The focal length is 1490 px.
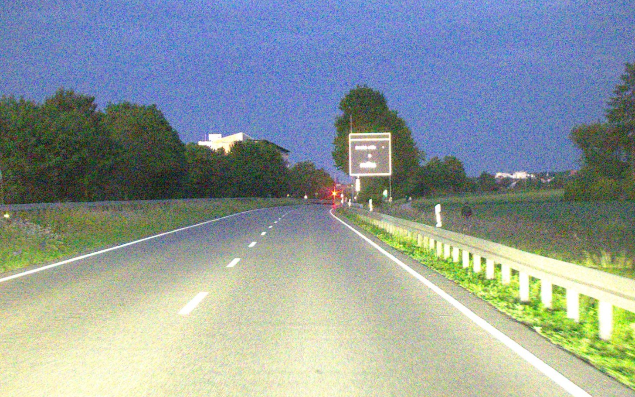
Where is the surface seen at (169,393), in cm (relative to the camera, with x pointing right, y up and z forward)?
(-114, -149, 1152)

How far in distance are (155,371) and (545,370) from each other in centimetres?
337

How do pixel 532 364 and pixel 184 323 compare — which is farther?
pixel 184 323

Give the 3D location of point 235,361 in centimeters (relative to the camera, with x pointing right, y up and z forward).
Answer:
(-75, -148, 1363)

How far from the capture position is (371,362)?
13522 mm

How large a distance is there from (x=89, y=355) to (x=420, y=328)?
14.5 ft

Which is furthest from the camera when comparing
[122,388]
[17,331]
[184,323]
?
[184,323]

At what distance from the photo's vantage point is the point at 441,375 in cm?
1263

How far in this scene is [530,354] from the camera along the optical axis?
14225 mm

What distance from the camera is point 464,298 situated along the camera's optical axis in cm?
2161

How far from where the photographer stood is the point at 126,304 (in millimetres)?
20260

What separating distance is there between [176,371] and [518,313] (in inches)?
291

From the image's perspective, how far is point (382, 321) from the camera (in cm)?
1787

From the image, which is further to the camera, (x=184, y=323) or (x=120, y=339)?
(x=184, y=323)

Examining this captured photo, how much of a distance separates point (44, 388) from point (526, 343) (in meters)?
5.46

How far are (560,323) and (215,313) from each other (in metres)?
4.31

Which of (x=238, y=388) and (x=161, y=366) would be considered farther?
(x=161, y=366)

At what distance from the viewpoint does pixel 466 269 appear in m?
29.4

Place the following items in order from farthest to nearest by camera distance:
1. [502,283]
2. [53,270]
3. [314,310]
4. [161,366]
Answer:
1. [53,270]
2. [502,283]
3. [314,310]
4. [161,366]

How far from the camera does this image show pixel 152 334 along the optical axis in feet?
53.0

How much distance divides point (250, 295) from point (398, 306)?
3.03 m

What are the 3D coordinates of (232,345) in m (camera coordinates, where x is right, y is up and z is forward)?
(-0.86, -1.47, 15.08)

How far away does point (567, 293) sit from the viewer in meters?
20.2
